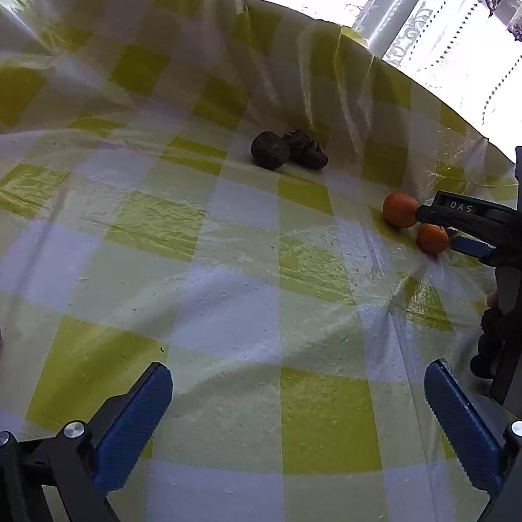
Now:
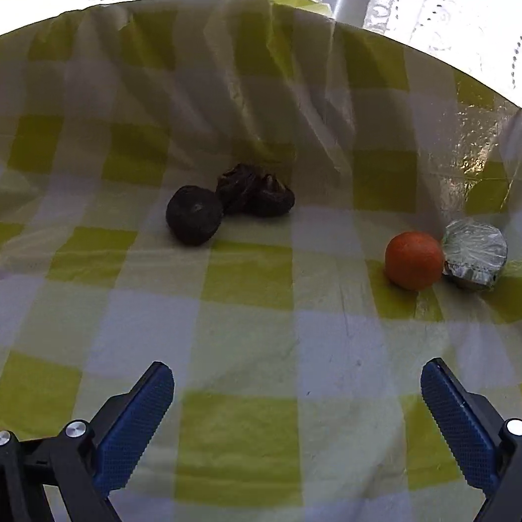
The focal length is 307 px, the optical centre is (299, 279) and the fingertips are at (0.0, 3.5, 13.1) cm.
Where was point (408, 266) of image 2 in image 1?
[398, 210]
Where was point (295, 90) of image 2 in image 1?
[341, 92]
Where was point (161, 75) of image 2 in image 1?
[257, 55]
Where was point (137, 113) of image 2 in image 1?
[231, 75]
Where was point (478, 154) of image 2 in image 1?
[448, 160]
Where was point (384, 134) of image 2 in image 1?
[389, 134]
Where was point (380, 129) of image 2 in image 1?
[388, 130]
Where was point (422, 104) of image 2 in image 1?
[417, 120]
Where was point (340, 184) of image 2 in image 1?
[355, 160]
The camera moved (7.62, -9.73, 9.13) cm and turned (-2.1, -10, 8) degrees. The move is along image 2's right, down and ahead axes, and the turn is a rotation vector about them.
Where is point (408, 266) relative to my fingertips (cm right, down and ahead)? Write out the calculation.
Match in image 1: (398, 210)
Lens distortion: too large to triangulate
Estimated depth: about 20.6 cm
Right of the camera: about 7.7 cm
Down from the camera: about -0.9 cm
Offset = (right, down, depth) - fingertips = (7.7, -0.9, 20.6) - (0.0, 3.5, 13.1) = (7.7, -4.4, 7.5) cm
Between the fingers? no
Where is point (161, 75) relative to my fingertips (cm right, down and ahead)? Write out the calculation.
Match in image 1: (257, 55)
Lens distortion: too large to triangulate
Estimated depth: about 18.9 cm
Right of the camera: about -11.1 cm
Down from the camera: about -16.5 cm
Offset = (right, down, depth) - fingertips = (-11.1, -16.5, 18.9) - (0.0, 3.5, 13.1) = (-11.1, -20.0, 5.8) cm
Between the fingers? no
